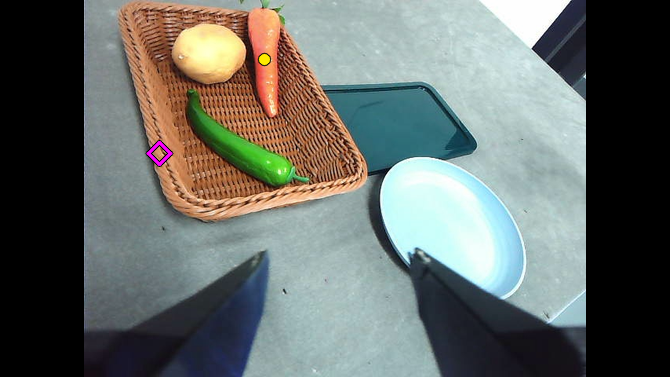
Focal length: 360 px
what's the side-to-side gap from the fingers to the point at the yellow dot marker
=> 9.4 centimeters left
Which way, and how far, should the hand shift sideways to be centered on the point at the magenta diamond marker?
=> 15.0 centimeters left
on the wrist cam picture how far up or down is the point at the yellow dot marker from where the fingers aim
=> 6.7 centimeters up
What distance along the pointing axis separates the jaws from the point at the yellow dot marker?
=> 35.8 centimeters
